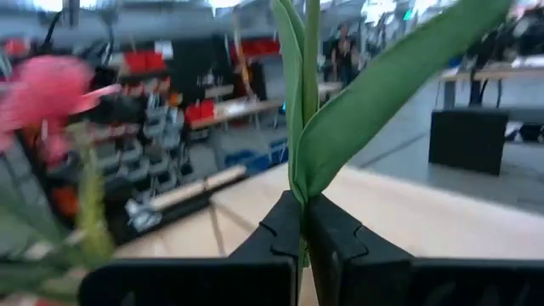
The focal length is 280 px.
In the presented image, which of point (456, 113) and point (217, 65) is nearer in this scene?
point (456, 113)

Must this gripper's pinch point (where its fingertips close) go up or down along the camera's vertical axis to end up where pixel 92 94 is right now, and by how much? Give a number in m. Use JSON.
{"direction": "up", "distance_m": 0.120}

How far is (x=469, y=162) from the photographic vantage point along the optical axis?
228.6 cm

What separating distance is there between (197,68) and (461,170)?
386.1cm

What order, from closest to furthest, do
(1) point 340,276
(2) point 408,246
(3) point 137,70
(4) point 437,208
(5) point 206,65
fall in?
(1) point 340,276, (2) point 408,246, (4) point 437,208, (3) point 137,70, (5) point 206,65

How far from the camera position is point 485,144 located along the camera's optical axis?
7.049 feet

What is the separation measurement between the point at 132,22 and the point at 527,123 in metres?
4.639

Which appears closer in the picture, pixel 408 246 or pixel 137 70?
pixel 408 246

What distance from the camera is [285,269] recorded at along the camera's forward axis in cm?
3.5

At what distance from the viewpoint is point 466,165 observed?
230.8cm

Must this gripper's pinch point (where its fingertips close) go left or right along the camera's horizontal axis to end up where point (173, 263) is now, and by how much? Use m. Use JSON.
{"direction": "left", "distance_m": 0.023}

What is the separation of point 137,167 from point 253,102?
3.933ft

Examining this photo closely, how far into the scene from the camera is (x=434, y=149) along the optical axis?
247.0cm

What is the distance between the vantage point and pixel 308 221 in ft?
0.292

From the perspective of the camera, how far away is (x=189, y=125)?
7.316 feet

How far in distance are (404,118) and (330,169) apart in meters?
4.449

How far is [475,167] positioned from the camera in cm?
226.0

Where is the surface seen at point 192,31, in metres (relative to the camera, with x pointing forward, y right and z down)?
(4.324, -1.279, -1.939)

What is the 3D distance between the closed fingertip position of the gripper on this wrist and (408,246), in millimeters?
190

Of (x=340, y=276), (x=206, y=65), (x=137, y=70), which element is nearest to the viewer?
(x=340, y=276)

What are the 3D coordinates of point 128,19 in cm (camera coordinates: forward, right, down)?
(390.1, -207.1, -193.9)

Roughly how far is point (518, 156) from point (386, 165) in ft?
3.626

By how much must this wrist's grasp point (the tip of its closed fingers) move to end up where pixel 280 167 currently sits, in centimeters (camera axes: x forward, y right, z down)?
(36.3, 0.1, 0.4)

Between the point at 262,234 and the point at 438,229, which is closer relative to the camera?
the point at 262,234

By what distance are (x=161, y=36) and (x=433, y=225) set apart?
15.313 feet

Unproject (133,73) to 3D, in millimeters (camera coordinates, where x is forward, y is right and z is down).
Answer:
(1977, -1015, -587)

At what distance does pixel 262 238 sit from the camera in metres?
0.067
